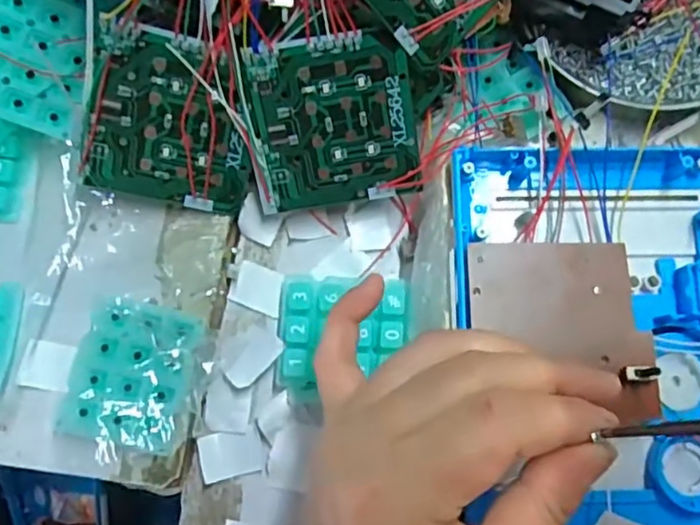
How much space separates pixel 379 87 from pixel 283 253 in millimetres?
91

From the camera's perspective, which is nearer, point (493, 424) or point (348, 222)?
point (493, 424)

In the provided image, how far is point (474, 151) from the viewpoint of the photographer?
26.5 cm

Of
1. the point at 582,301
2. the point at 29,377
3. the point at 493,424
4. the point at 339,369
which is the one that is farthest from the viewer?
the point at 29,377

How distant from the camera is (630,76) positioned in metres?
0.29

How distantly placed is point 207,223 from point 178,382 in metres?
0.07

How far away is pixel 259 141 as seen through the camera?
27.1 centimetres

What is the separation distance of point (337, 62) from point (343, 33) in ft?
0.04

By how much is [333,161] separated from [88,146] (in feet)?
0.34

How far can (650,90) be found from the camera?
295 mm

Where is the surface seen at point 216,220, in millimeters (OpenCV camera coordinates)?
(-62, -19, 288)

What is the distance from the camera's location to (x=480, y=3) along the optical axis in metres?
0.26

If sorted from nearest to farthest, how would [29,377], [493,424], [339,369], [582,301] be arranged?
1. [493,424]
2. [339,369]
3. [582,301]
4. [29,377]

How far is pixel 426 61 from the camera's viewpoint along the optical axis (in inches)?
10.21

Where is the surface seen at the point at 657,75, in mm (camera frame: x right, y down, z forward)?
(151, -92, 295)

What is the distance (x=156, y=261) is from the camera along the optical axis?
28.7 centimetres

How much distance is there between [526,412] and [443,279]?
0.09 meters

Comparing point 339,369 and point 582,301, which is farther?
point 582,301

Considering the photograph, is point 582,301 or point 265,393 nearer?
point 582,301

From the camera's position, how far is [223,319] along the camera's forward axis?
0.29 metres

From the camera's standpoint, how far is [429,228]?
0.27 metres

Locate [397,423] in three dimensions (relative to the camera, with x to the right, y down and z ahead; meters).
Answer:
(0.014, 0.047, 0.180)

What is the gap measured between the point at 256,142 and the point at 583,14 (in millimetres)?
156
